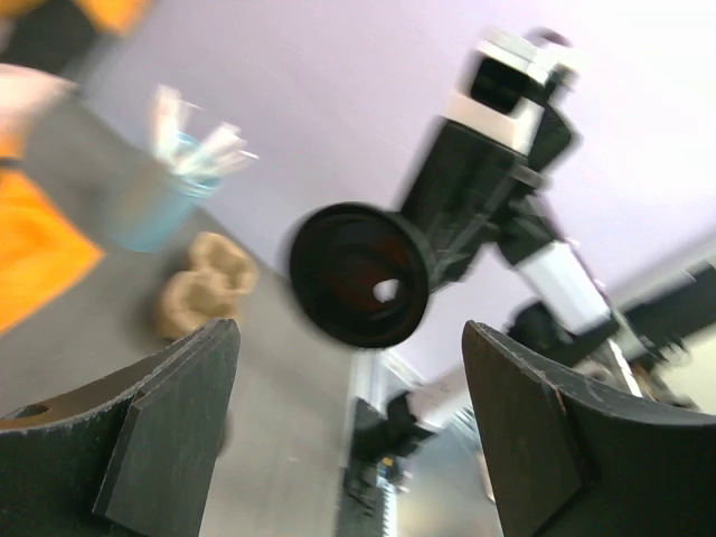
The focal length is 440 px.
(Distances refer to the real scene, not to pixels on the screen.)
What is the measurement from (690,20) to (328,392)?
840 millimetres

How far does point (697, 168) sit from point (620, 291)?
27.6 cm

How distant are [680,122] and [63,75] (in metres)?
0.888

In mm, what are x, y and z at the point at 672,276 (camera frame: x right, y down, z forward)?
(647, 13, 895)

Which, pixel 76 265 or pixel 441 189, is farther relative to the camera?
pixel 76 265

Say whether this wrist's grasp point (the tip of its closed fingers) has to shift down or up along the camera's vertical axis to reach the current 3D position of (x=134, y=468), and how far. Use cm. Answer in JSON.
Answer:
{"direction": "down", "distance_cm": 1.8}

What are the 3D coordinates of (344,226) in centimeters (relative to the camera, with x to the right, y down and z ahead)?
(-0.8, -2.5, 24.9)

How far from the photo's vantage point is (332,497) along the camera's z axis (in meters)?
0.661

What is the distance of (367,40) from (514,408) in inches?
29.00

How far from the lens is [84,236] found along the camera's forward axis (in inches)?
23.47

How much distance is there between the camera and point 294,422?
0.693m

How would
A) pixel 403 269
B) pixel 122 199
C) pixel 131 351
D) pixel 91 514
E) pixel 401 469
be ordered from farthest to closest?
pixel 401 469 > pixel 122 199 > pixel 131 351 > pixel 403 269 > pixel 91 514

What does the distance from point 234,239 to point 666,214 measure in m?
0.837

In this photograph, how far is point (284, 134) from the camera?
802 mm

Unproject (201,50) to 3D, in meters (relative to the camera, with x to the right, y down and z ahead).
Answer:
(-0.266, -0.372, 0.738)

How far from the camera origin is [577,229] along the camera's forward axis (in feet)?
2.833

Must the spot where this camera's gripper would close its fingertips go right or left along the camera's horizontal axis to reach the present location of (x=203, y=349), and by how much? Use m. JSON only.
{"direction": "left", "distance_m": 0.037}

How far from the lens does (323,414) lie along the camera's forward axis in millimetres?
756

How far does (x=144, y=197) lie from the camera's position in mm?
593

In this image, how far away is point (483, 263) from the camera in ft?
2.997

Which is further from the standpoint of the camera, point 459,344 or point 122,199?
point 459,344

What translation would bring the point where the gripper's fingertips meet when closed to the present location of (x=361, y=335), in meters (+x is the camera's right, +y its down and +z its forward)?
(0.005, 0.021, 0.118)

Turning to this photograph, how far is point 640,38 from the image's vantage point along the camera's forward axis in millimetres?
687

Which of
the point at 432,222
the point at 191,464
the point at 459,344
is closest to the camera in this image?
the point at 191,464

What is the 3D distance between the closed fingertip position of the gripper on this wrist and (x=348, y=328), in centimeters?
12.3

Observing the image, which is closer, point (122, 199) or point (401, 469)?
point (122, 199)

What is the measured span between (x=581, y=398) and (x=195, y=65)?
836 mm
